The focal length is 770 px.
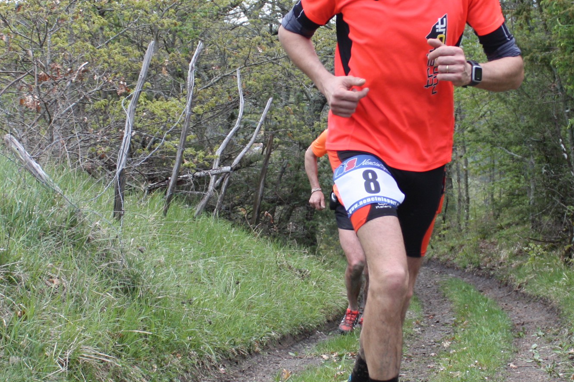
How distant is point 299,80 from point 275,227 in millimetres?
3454

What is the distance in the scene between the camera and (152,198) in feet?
31.8

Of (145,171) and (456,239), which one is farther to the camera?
(456,239)

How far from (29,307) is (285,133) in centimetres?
1362

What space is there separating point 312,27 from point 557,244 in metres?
15.1

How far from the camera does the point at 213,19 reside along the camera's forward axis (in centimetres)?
1398

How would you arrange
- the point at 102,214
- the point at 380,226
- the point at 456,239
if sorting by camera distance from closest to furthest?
the point at 380,226, the point at 102,214, the point at 456,239

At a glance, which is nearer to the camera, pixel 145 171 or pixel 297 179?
pixel 145 171

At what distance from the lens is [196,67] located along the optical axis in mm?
13368

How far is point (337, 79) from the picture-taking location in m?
3.44

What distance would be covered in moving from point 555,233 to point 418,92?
15.6m

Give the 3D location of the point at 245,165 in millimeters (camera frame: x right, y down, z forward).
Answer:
(-867, -545, 16270)

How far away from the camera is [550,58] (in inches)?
499

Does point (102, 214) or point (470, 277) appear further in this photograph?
point (470, 277)

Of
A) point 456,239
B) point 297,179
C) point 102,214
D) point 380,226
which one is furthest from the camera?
point 456,239

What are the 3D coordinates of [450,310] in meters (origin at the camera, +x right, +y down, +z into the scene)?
(2.63, 1.91, 12.27)

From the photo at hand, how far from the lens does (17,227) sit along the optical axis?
5.90 meters

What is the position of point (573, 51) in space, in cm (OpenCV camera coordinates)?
(430, -210, 1133)

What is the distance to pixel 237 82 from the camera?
38.6 ft

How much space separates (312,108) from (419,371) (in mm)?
12826

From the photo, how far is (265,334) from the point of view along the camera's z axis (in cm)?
764

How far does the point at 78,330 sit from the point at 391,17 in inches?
118

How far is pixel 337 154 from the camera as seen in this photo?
3.60m
